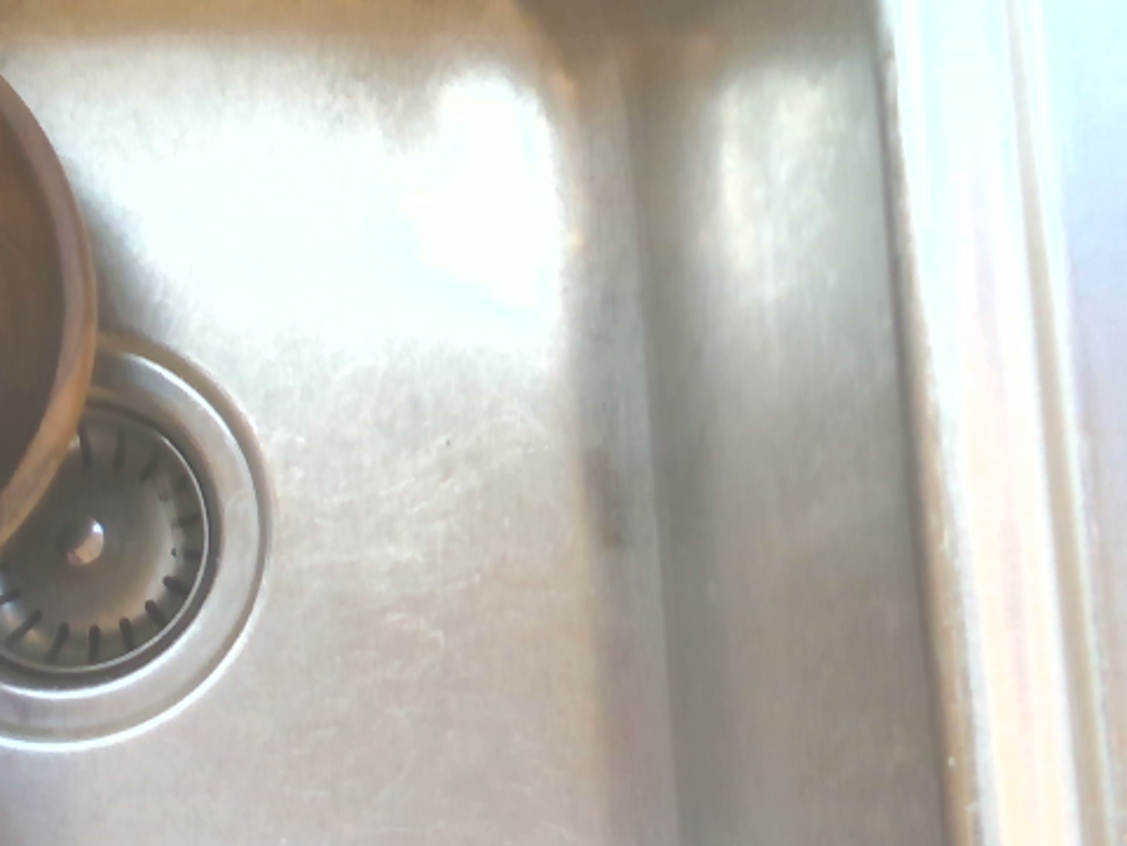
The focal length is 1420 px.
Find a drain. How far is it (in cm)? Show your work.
Location: (104, 575)
Edges: (27, 663), (181, 456)
Apparent size = sqrt((181 - 27)^2 + (663 - 456)^2) = 258 px
Real size ≈ 7.4 cm
Distance = focal length * real size / apparent size = 1420 * 7.4 / 258 = 40.7 cm
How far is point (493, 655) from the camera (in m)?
0.410
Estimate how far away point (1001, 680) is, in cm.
23.1
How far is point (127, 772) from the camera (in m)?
0.408
